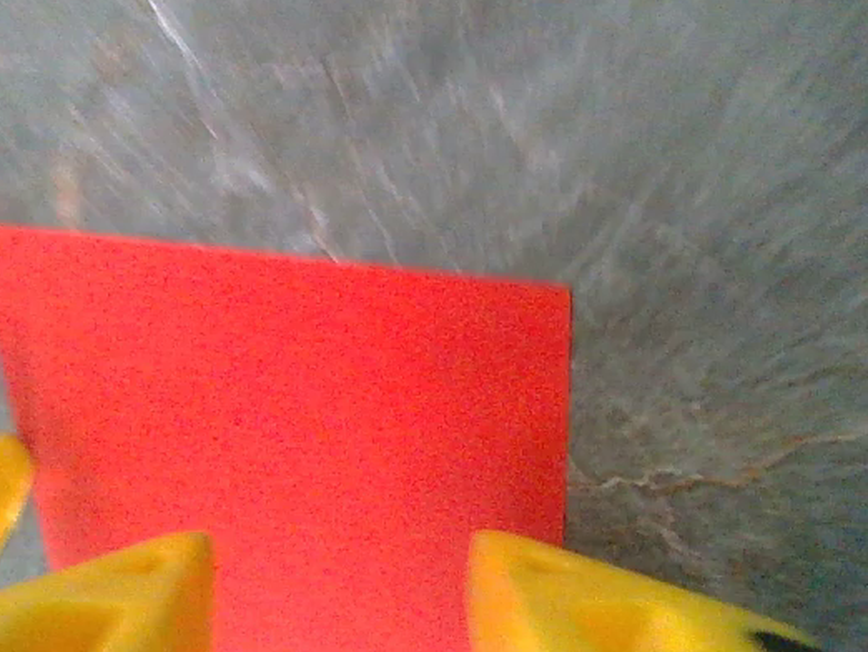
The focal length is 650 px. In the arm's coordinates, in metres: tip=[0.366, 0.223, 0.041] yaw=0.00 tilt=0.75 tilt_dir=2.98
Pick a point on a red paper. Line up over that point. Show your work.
Red paper: at (338, 418)
Where the gripper would land: (429, 498)
Error right in the image ≈ -0.019 m
Error up in the image ≈ 0.009 m
Image right, in the arm's axes = (cos(yaw), sin(yaw)) = (cos(0.00), sin(0.00)) = (1.000, 0.000)
Image up, in the arm's axes = (-sin(yaw), cos(yaw)) = (0.000, 1.000)
Move = error right × image right + error up × image up = -0.019 × (1.000, 0.000) + 0.009 × (0.000, 1.000) = (-0.019, 0.009) m
New position = tip + move = (0.366, 0.223) + (-0.019, 0.009) = (0.347, 0.232) m
Distance to move = √((-0.019)² + 0.009²) = 0.021 m
Already lined up (within 0.02 m)? 0.021 ≥ 0.02, so no
